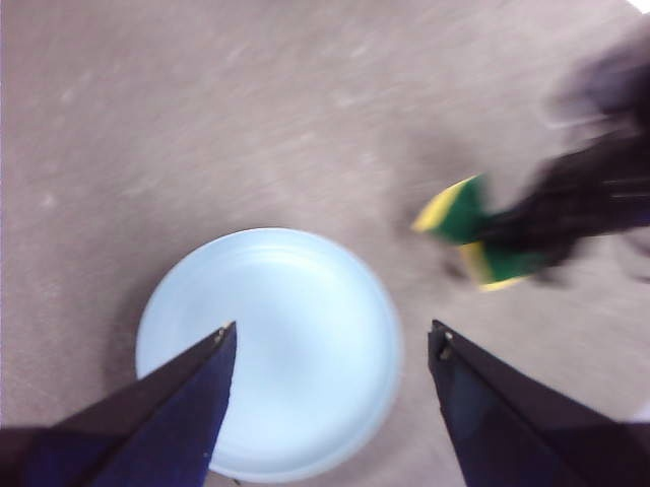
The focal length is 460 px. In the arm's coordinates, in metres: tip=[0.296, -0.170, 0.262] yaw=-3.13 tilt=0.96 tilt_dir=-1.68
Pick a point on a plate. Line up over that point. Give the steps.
Plate: at (317, 372)
Going straight down, the gripper lands at: (279, 465)
Error right in the image ≈ 0.028 m
Error up in the image ≈ 0.071 m
Image right, in the arm's axes = (cos(yaw), sin(yaw)) = (cos(-3.13), sin(-3.13)) = (-1.000, -0.012)
Image up, in the arm's axes = (-sin(yaw), cos(yaw)) = (0.012, -1.000)
Move = error right · image right + error up · image up = 0.028 · (-1.000, -0.012) + 0.071 · (0.012, -1.000) = (-0.027, -0.071) m
Target = tip + move = (0.296, -0.170) + (-0.027, -0.071) = (0.269, -0.241) m
Distance to move = √((-0.027)² + (-0.071)²) = 0.076 m
Lined up already (within 0.02 m)? 0.076 ≥ 0.02, so no
